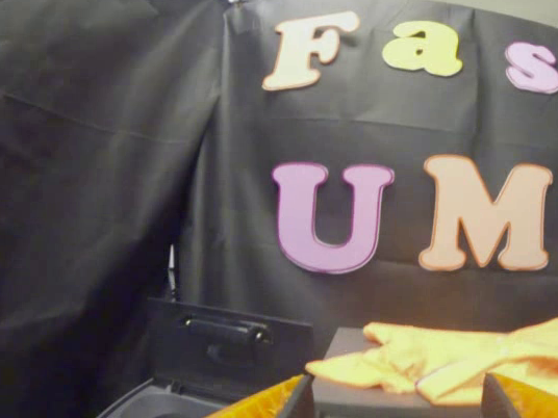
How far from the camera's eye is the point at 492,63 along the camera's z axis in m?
0.79

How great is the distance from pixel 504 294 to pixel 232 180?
80.0cm

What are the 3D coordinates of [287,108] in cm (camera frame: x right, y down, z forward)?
(0.8, -31.5, 91.5)

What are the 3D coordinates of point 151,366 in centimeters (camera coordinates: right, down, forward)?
(-34.0, 39.5, 69.4)

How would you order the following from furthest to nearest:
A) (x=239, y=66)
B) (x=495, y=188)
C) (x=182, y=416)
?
(x=239, y=66), (x=495, y=188), (x=182, y=416)

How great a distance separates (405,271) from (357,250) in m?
0.13

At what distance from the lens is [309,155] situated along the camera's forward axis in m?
0.88

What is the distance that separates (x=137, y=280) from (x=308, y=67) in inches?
30.74

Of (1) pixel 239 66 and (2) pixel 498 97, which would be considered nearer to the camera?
(2) pixel 498 97

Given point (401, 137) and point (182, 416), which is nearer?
point (182, 416)

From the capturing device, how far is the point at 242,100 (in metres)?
0.96

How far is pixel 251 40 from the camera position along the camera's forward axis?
997 millimetres

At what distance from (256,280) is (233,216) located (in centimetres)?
19.9

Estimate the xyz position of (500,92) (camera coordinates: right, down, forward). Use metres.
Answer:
(0.584, -0.408, 0.768)

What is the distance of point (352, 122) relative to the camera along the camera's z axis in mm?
860

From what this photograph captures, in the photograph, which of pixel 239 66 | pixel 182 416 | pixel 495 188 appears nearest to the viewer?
pixel 182 416

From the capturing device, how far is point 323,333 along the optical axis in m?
0.81

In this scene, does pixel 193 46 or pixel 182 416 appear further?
pixel 193 46

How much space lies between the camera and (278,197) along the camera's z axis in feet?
2.93

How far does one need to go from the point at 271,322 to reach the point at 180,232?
0.42 meters

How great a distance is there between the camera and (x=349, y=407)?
0.881 feet

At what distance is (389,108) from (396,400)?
31.42 inches

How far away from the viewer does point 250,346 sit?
612mm
